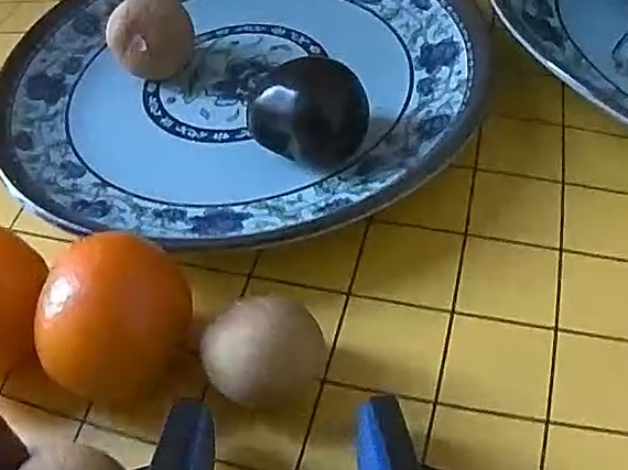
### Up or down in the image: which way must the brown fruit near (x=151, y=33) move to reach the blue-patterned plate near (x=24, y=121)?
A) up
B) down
B

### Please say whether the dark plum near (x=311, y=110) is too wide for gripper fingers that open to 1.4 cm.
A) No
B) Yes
B

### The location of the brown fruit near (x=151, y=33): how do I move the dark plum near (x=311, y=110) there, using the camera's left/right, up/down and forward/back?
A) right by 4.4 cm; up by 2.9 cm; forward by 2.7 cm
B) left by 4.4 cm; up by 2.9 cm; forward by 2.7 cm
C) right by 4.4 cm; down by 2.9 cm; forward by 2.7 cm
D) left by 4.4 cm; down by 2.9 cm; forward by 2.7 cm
B

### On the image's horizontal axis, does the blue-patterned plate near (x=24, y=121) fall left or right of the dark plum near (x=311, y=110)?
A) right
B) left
B

